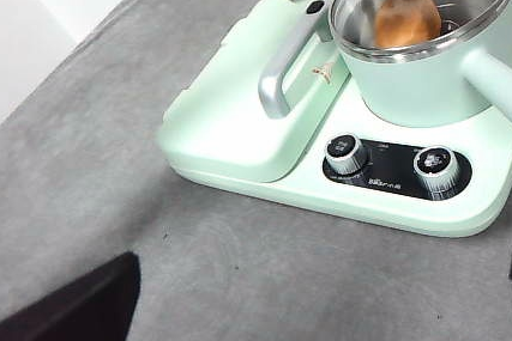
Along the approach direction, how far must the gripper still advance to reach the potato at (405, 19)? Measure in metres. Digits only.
0.351
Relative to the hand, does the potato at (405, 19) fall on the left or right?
right
